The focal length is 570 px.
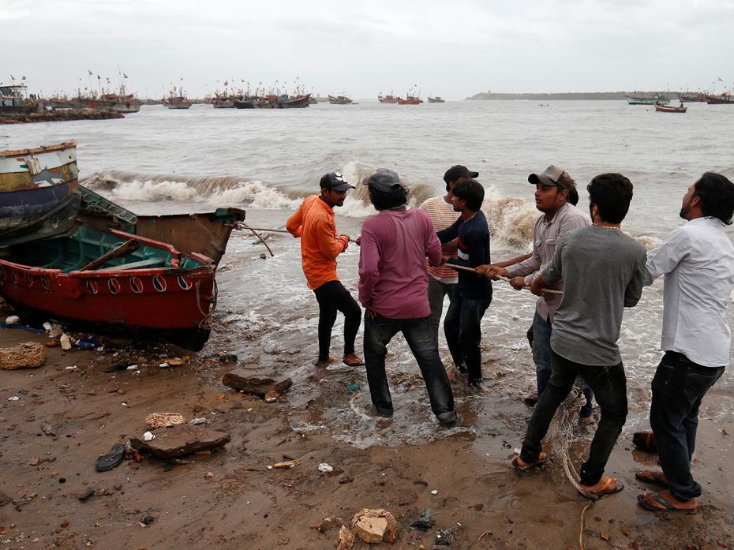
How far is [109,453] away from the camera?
381cm

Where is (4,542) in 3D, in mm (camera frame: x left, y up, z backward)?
(1889, -1393, -2945)

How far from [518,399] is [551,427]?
0.78m

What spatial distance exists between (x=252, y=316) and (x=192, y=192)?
41.5 ft

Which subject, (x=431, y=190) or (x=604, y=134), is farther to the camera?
(x=604, y=134)

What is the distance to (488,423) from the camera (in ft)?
13.6

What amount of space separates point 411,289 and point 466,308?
0.72 meters

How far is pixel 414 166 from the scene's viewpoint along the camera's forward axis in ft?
68.0

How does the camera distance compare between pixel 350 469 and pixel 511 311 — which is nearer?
pixel 350 469

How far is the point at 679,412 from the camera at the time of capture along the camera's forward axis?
9.50 ft

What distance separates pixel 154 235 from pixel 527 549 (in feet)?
20.0

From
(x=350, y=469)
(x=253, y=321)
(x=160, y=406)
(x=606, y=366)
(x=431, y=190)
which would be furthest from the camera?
(x=431, y=190)

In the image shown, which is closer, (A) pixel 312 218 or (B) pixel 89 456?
(B) pixel 89 456

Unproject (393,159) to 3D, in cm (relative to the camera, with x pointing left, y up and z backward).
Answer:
(-103, 450, -2211)

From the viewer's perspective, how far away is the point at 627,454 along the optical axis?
3.73 meters

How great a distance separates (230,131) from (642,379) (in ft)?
136

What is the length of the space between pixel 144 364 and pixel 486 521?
3.62 meters

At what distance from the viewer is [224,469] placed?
363 cm

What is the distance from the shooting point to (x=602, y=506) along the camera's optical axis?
316 cm

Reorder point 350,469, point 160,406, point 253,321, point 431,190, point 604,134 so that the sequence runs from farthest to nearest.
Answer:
point 604,134
point 431,190
point 253,321
point 160,406
point 350,469

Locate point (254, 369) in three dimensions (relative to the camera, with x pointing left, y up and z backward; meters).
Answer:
(1.05, -0.89, -5.30)

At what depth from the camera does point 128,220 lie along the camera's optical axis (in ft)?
24.8

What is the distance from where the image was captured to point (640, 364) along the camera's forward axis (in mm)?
5246
